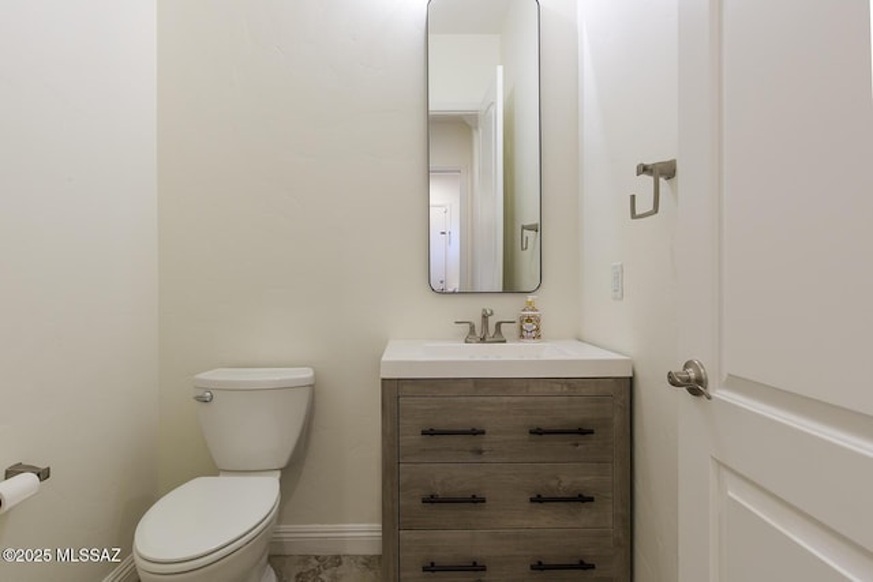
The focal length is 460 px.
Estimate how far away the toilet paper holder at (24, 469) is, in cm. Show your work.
Endpoints: (4, 470), (50, 473)
Physical size ≈ 11.8 cm
Size in the image = √((50 − 4)² + (473 − 470)²) = 46 px
Depth = focal length × physical size / size in the image = 460 × 11.8 / 46 = 118.0 cm
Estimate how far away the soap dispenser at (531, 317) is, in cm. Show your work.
Endpoints: (529, 295), (531, 340)
Physical size ≈ 17.6 cm
Size in the image = √((531 − 529)² + (340 − 295)²) = 45 px
Depth = focal length × physical size / size in the image = 460 × 17.6 / 45 = 179.9 cm
